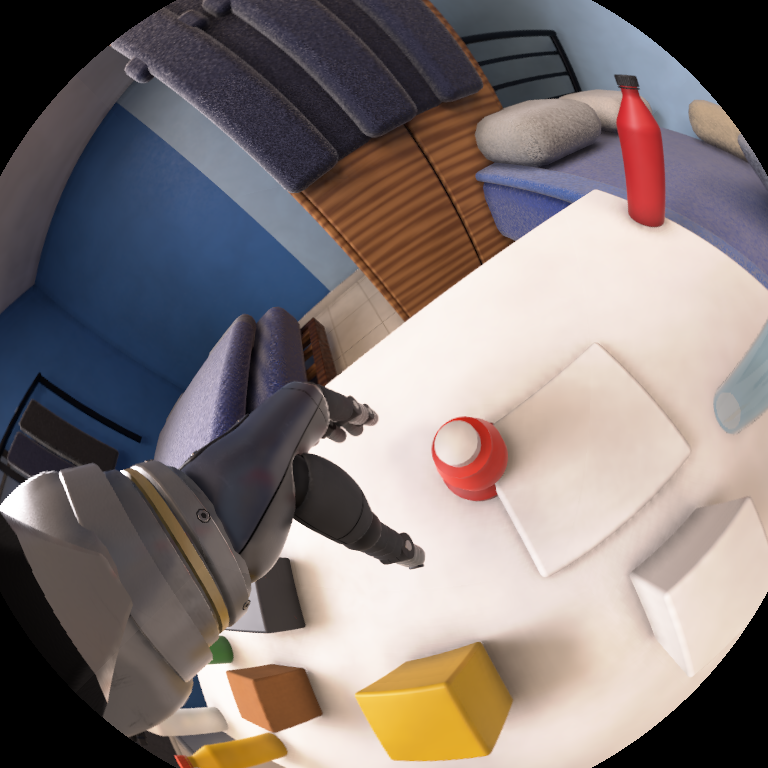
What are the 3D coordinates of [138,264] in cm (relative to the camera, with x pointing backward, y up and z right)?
(-126.3, 93.6, -192.3)

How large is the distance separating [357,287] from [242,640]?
2162 mm

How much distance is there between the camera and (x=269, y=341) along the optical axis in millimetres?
1205

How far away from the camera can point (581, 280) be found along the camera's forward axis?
23.2 cm

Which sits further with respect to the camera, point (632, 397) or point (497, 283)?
point (497, 283)

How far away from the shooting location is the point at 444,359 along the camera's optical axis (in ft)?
0.976

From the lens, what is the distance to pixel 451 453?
158 mm

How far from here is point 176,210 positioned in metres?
1.165

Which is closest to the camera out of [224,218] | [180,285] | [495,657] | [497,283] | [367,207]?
[495,657]

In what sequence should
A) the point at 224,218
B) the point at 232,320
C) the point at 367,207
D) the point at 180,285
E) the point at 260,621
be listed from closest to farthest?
the point at 260,621
the point at 367,207
the point at 224,218
the point at 180,285
the point at 232,320

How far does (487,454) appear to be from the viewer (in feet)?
0.524

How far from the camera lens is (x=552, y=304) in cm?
24.5

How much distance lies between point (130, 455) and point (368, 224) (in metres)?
2.259

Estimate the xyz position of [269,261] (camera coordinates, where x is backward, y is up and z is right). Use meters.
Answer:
(-1.738, 0.940, -0.878)

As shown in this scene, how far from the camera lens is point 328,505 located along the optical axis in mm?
91

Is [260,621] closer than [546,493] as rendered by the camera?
No

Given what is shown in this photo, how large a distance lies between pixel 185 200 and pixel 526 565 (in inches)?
90.96

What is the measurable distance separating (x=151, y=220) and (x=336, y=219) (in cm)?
174.4

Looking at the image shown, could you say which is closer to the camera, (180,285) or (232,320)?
(180,285)

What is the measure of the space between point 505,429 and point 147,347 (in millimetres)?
2785

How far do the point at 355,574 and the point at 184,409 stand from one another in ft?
4.569

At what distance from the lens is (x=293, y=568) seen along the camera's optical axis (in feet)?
0.882

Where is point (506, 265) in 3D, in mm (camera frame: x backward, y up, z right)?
(-309, 162, 168)
